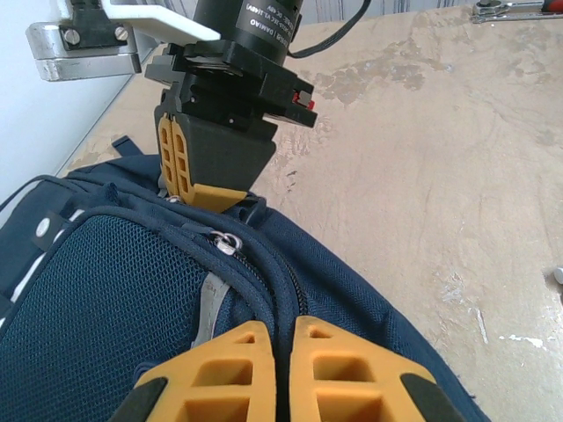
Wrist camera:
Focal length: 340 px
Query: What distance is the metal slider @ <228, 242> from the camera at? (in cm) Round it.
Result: 12 centimetres.
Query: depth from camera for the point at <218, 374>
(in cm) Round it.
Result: 7 centimetres.
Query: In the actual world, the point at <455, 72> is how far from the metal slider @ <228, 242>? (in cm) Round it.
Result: 43 centimetres.
